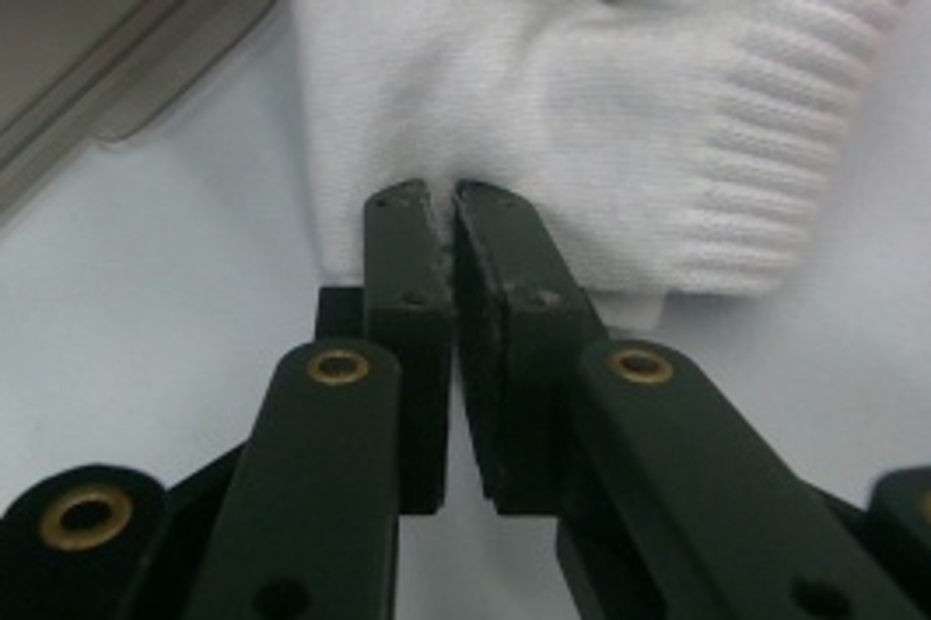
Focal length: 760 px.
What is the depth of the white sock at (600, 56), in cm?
8.7
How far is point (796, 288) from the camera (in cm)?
10.1
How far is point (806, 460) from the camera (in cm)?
9.5
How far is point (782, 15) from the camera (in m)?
0.08
